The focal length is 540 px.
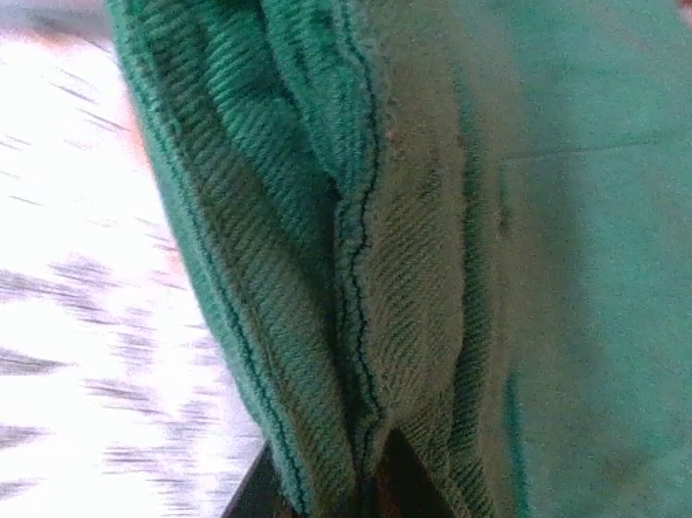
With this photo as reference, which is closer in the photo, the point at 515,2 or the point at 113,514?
the point at 113,514

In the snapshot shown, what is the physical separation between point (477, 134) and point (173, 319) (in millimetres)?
104

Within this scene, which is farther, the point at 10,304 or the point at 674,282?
the point at 674,282

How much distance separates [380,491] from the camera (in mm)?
69

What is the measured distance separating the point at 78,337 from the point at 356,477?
102 millimetres

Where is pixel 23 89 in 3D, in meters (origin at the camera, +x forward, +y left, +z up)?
(0.149, 0.092, 0.049)

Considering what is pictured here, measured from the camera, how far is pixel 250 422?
159 millimetres

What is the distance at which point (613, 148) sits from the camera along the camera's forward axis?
17.6 cm

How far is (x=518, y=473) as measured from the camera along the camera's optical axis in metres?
0.156

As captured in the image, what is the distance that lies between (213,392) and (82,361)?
0.123 feet

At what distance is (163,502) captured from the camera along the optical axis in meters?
0.147

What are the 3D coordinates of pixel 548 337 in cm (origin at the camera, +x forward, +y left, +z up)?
(16.5, -6.2, -2.4)

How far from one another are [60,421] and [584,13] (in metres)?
0.199

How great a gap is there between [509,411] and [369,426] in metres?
0.088

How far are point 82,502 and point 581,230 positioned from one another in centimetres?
16.6

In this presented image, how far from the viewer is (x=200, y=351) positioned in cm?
15.7

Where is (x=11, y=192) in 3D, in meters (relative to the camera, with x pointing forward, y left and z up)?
(0.144, 0.093, 0.019)

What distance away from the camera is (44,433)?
138mm

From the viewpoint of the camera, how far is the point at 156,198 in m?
0.159

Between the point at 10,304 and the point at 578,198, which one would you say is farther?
the point at 578,198

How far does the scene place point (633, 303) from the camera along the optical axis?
175mm
